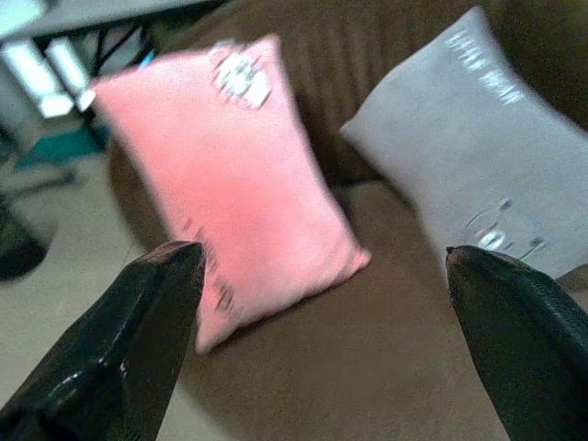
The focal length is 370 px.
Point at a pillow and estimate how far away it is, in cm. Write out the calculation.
Pixel: (489, 163)
Edge pixels: (406, 60), (568, 270)
Size in the image = sqrt((568 - 406)**2 + (270 - 60)**2) = 265 px
Physical size ~ 37.9 cm
Depth = focal length * physical size / size in the image = 370 * 37.9 / 265 = 52.9 cm
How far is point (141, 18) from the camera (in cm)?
81.6
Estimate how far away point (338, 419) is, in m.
0.433
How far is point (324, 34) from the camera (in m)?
0.630
